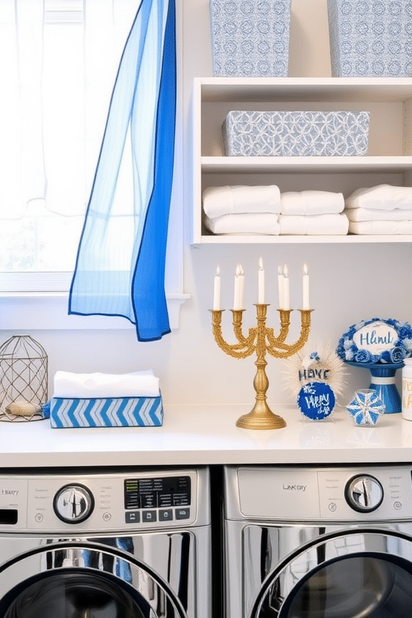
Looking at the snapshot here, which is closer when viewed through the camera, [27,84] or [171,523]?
[171,523]

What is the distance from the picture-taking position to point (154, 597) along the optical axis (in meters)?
2.00

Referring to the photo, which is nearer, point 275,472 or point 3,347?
point 275,472

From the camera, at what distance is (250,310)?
2.67 meters

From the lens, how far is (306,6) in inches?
104

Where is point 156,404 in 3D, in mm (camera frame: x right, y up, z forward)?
(-138, -263, 2314)

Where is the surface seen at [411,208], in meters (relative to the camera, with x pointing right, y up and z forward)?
(0.59, 0.29, 2.41)

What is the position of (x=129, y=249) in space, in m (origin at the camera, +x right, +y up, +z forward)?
(-0.23, 0.18, 2.51)

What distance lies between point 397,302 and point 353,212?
16.3 inches

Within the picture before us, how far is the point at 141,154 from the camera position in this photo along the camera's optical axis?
97.9 inches

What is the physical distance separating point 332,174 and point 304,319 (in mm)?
612

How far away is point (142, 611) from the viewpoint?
6.63 feet

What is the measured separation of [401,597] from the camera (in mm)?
2114

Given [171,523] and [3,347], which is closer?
[171,523]

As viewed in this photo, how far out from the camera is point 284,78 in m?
2.35

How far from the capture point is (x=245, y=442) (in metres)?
2.14

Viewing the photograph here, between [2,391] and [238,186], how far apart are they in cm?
94

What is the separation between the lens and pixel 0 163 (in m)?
2.54

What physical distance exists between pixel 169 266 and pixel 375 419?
81 cm

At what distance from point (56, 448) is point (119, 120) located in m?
1.00

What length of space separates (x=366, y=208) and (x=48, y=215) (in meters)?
0.97
